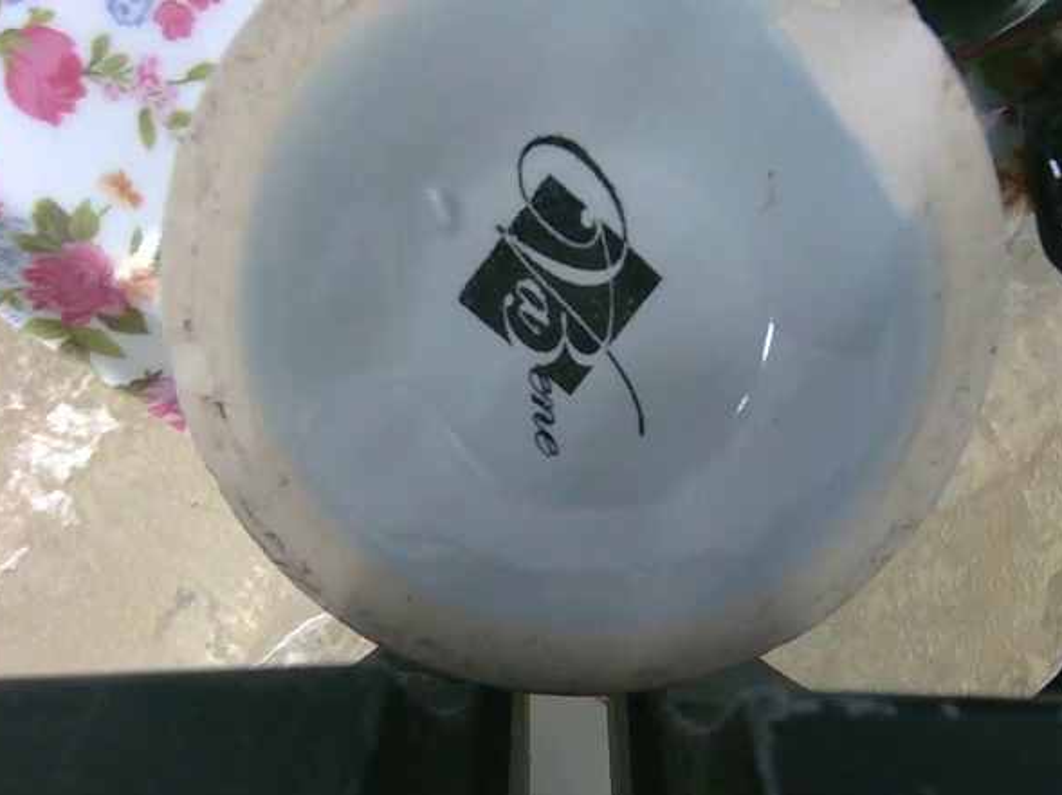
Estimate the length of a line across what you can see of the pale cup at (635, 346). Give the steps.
Physical size ~ 7.8 cm
Opposite edges: (172, 346), (992, 346)
Size in the image = 992 - 172 = 820 px
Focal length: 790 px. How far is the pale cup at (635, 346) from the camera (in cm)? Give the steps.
Depth = focal length * physical size / size in the image = 790 * 7.8 / 820 = 7.5 cm
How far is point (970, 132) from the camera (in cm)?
7.3
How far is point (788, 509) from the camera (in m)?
0.075
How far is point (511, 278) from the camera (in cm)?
7.4
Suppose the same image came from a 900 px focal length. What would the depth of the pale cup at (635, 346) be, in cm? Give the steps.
Depth = focal length * physical size / size in the image = 900 * 7.8 / 820 = 8.6 cm
